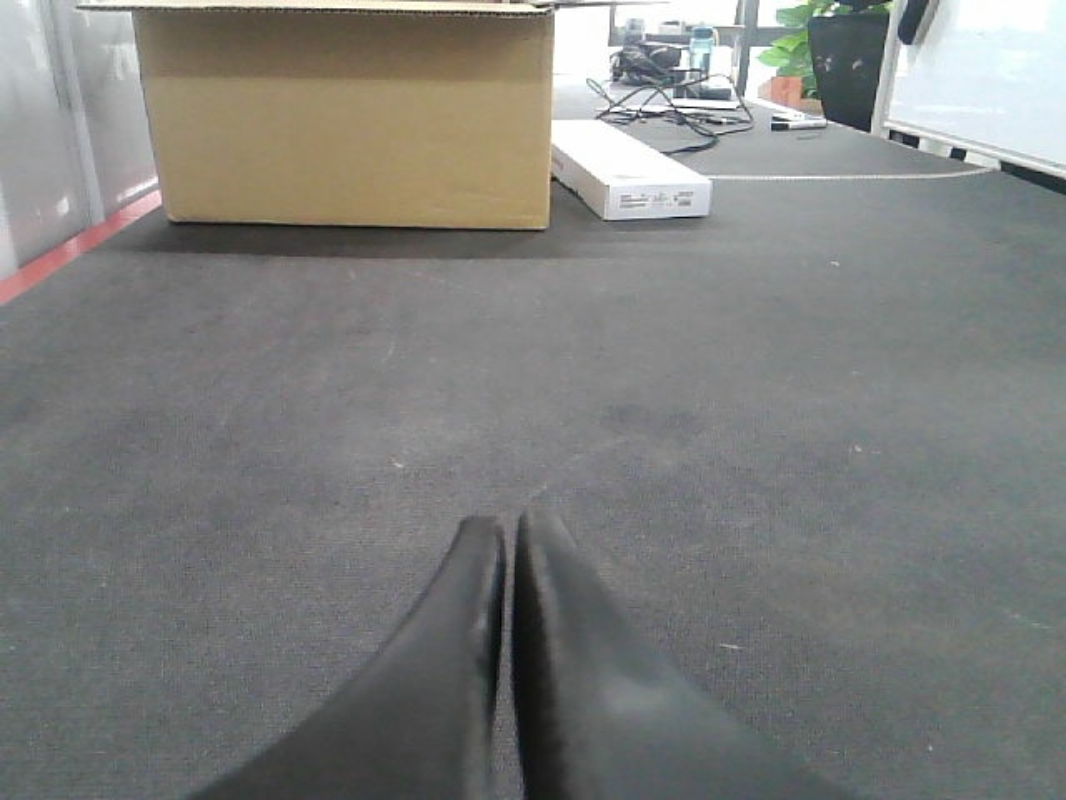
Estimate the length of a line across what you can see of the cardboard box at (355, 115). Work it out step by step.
True size ~ 44.8 cm
Endpoints: (147, 115), (550, 115)
Apparent size = 550 - 147 = 403 px
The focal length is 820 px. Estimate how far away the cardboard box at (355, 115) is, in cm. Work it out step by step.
Distance = focal length * true size / apparent size = 820 * 44.8 / 403 = 91.2 cm
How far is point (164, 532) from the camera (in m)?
0.419
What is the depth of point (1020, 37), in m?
1.334
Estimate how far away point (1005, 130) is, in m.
1.373
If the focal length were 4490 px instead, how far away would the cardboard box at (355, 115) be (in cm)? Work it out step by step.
Distance = focal length * true size / apparent size = 4490 * 44.8 / 403 = 499.1 cm
